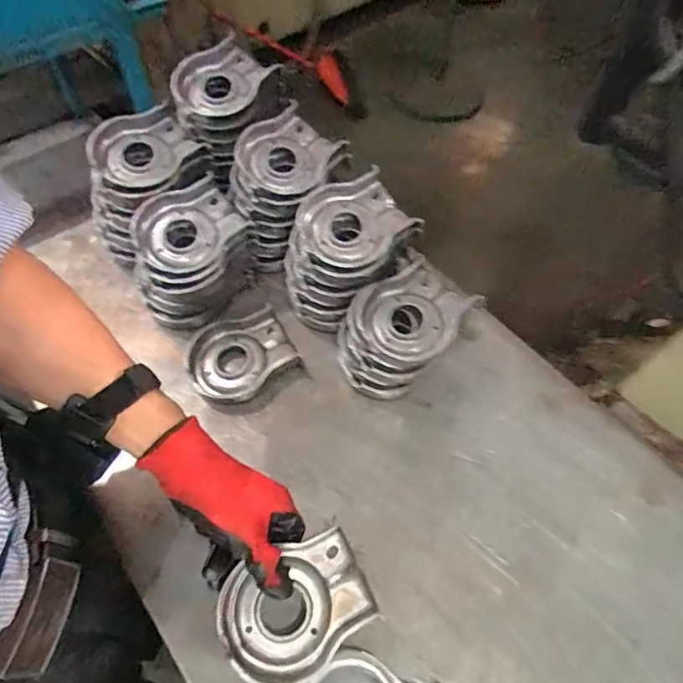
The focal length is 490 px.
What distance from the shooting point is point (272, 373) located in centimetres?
57.6

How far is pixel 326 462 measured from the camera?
52.8cm

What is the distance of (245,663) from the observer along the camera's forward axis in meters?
0.387

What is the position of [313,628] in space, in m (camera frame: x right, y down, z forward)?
(-0.023, 0.238, 0.410)

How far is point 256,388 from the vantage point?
56.8 centimetres

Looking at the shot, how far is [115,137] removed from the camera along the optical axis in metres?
0.571

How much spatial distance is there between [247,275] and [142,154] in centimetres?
19.3

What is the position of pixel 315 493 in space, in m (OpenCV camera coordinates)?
(-0.026, 0.158, 0.511)

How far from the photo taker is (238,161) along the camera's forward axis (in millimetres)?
581

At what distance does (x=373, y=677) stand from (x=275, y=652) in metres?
0.089

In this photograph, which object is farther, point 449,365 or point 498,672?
point 449,365

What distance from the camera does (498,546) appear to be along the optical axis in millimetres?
487

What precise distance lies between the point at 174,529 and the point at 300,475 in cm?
13.5

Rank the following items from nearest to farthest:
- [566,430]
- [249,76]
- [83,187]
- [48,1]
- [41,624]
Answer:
1. [41,624]
2. [566,430]
3. [249,76]
4. [48,1]
5. [83,187]

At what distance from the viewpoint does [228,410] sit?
0.553 metres

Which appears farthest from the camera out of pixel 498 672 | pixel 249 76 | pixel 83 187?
pixel 83 187

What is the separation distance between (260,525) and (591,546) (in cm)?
33.6

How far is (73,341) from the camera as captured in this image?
0.347 metres

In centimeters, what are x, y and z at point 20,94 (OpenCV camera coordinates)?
(-111.1, -85.6, 170.5)

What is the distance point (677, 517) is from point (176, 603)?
506 mm

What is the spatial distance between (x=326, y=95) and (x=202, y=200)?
1785 millimetres

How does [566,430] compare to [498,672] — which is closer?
[498,672]

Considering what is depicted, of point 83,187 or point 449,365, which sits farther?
point 83,187
